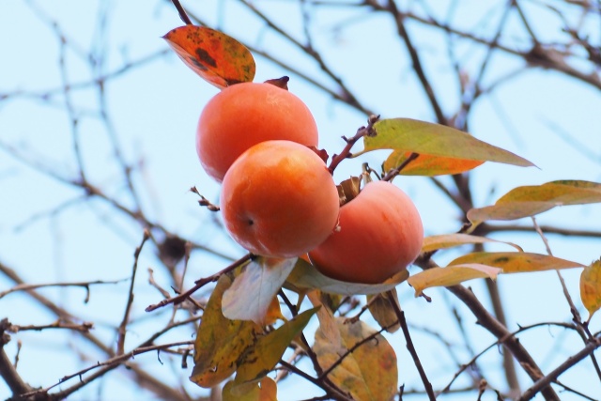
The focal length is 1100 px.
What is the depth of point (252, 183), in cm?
58.1
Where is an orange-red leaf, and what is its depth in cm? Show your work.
Position in the image: (429, 164)
Edge pixels: (384, 162), (483, 162)
Size in pixels = 483 - 384 = 99 px
True size ~ 6.3 cm
Distance = focal length * true size / size in pixels = 1100 * 6.3 / 99 = 70.0 cm
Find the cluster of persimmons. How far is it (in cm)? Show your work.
Position in the image: (300, 190)
Edge pixels: (202, 111), (399, 270)
Size in pixels = sqrt((399 - 202)**2 + (270 - 111)**2) = 253 px
True size ~ 14.4 cm
Distance = focal length * true size / size in pixels = 1100 * 14.4 / 253 = 62.6 cm
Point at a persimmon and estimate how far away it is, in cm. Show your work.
Position in the image: (250, 123)
Edge pixels: (196, 140), (306, 106)
Size in pixels = sqrt((306 - 196)**2 + (140 - 106)**2) = 115 px
True size ~ 6.6 cm
Distance = focal length * true size / size in pixels = 1100 * 6.6 / 115 = 63.1 cm
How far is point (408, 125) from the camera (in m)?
0.627
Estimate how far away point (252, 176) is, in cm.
58.2
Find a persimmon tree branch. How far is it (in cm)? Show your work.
Position in the image: (199, 285)
Edge pixels: (146, 311), (252, 255)
Size in pixels = sqrt((252 - 146)**2 + (311 - 255)**2) = 120 px
True size ~ 7.1 cm
Distance = focal length * true size / size in pixels = 1100 * 7.1 / 120 = 65.1 cm
